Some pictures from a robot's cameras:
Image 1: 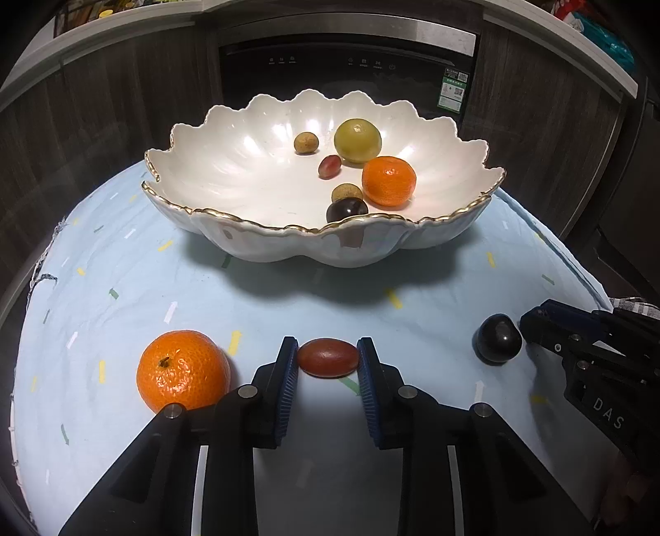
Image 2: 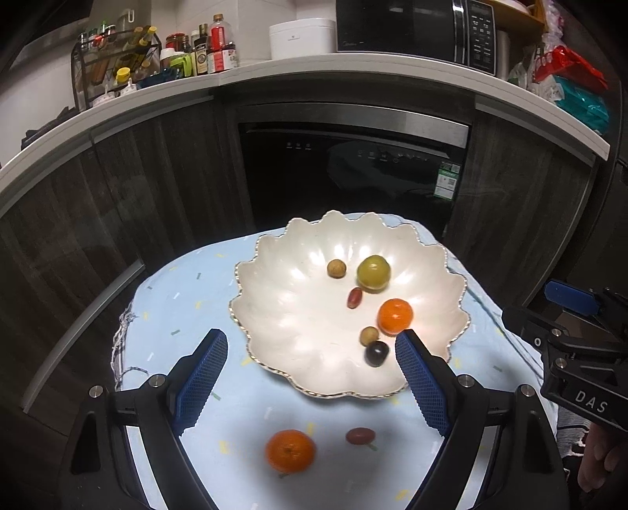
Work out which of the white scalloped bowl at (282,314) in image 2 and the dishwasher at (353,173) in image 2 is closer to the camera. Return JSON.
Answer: {"value": "white scalloped bowl"}
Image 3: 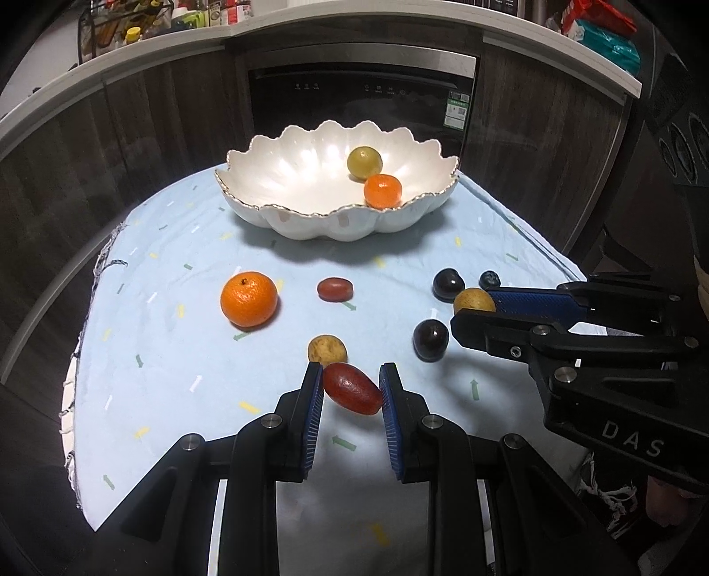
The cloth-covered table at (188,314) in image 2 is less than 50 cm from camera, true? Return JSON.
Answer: {"value": true}
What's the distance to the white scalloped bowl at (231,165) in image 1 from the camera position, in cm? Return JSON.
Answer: {"value_cm": 22.6}
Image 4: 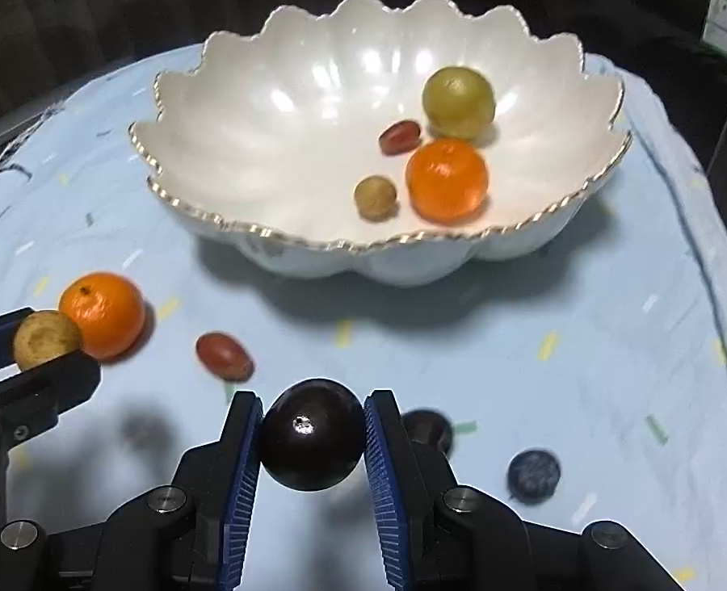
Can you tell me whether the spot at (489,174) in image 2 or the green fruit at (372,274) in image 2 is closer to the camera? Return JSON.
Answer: {"value": "green fruit at (372,274) in image 2"}
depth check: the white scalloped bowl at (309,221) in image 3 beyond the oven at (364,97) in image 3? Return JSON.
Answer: {"value": false}
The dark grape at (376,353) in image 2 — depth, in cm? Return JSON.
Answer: {"value_cm": 24.1}
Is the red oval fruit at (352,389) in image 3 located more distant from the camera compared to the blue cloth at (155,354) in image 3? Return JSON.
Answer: {"value": false}
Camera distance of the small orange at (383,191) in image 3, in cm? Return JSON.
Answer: {"value_cm": 28.4}
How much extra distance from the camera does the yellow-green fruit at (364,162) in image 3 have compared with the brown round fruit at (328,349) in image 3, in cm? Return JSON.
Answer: {"value_cm": 14.9}
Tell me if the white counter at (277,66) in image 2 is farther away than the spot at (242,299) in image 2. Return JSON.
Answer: {"value": true}
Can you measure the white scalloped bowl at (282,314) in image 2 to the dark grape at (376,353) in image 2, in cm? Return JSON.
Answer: {"value_cm": 13.1}
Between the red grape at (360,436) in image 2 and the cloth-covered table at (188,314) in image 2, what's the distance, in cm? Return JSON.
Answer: {"value_cm": 27.9}
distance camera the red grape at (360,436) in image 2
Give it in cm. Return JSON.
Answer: {"value_cm": 18.9}
